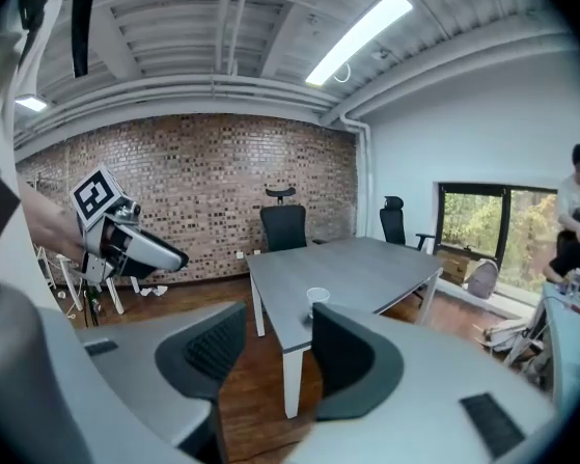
> I'd like the distance from the camera to the surface at [261, 251]. Answer in m. Just the number.
2.23
> Looking at this photo, what's the depth of the surface at [321, 111], in m? Just the number.
2.16
> Need the camera-distance difference: the surface at [304, 198] minus the surface at [403, 240]. Answer in m. Just the number.
0.62
> How far are the surface at [403, 240] and the surface at [304, 198] from each other, in m? Just the number.
1.47
> What distance separates the surface at [405, 194] from the camera, in m? Just the number.
1.95
> Tell me which of the surface at [226, 187] and the surface at [309, 149] is more distant from the lens.
surface at [309, 149]
